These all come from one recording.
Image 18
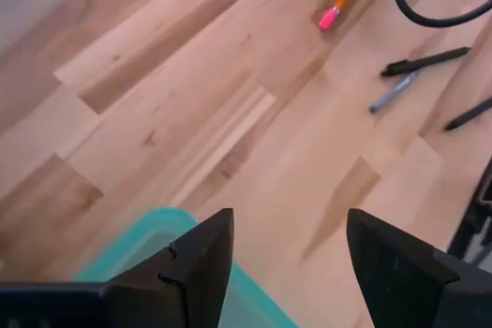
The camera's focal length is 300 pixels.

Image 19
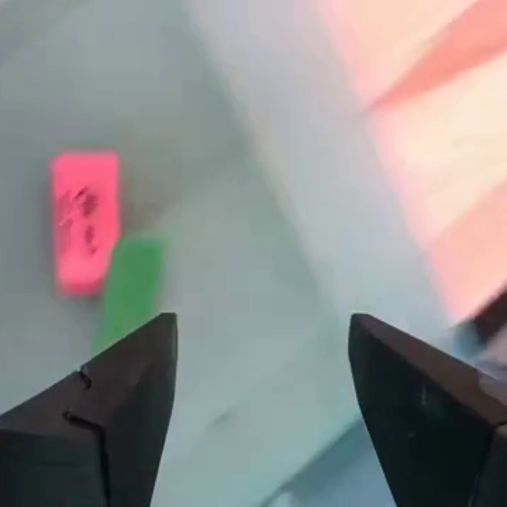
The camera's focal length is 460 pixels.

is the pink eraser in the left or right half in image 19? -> left
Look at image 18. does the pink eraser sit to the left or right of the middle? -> right
